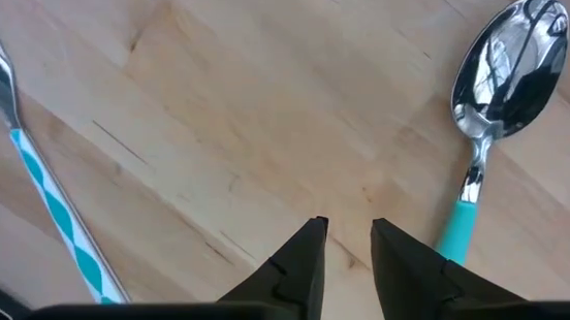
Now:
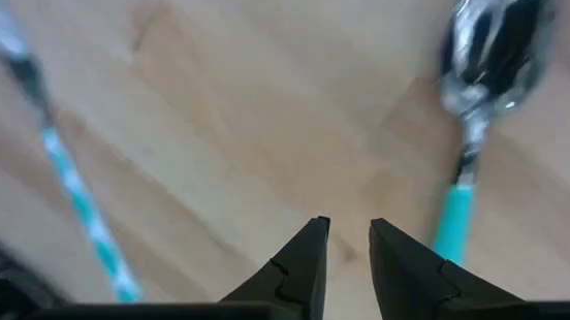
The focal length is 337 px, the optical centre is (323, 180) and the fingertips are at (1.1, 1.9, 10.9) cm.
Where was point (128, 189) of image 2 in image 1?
[114, 196]
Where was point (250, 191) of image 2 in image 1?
[250, 197]
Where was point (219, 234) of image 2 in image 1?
[215, 239]
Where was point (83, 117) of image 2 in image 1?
[60, 118]
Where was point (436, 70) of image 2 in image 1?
[449, 93]
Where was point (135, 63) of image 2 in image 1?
[129, 63]
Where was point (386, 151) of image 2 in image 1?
[394, 163]
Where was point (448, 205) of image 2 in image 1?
[452, 215]
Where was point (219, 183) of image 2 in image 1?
[217, 189]
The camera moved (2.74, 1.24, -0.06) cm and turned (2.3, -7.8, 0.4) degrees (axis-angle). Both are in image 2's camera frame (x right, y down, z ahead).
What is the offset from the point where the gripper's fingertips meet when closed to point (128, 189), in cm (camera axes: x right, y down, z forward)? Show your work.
Same point in image 1: (114, 196)
Lens distortion: small
Without the rotation = (114, 196) rotated by (-2.3, 7.8, -0.4) degrees = (173, 209)
Shift in x = 173 − 128 = 45 px
Pixels from centre = 173 − 323 = -150 px
Depth = (focal length × move right − pixels from centre × move ahead) ÷ shift = (337 × 2.74 − (-150) × (-0.06)) ÷ 45 = (923.38 − 9) ÷ 45 = 914.38 ÷ 45 = 20.3 cm
Right of the camera ≈ -11.9 cm
Down from the camera ≈ 0.6 cm
Offset = (right, down, depth) − fingertips = (-11.9, 0.6, 20.3) − (1.1, 1.9, 10.9) = (-13.0, -1.3, 9.4) cm
Would the fingertips close on that exact spot? no
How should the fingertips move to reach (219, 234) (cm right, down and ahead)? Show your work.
Same point in image 1: (215, 239)
Lens distortion: small
Without the rotation = (215, 239) rotated by (-2.3, 7.8, -0.4) degrees = (264, 251)
Shift in x = 264 − 219 = 45 px
Pixels from centre = 264 − 323 = -59 px
Depth = (focal length × move right − pixels from centre × move ahead) ÷ shift = (337 × 2.74 − (-59) × (-0.06)) ÷ 45 = (923.38 − 3.54) ÷ 45 = 919.84 ÷ 45 = 20.4 cm
Right of the camera = (x − centre x) × depth ÷ focal length = (219 − 323) × 20.4 ÷ 337 = -6.3 cm
Down from the camera = (y − centre y) × depth ÷ focal length = (234 − 180) × 20.4 ÷ 337 = 3.3 cm
Offset = (right, down, depth) − fingertips = (-6.3, 3.3, 20.4) − (1.1, 1.9, 10.9) = (-7.4, 1.4, 9.5) cm
Would the fingertips close on that exact spot? no
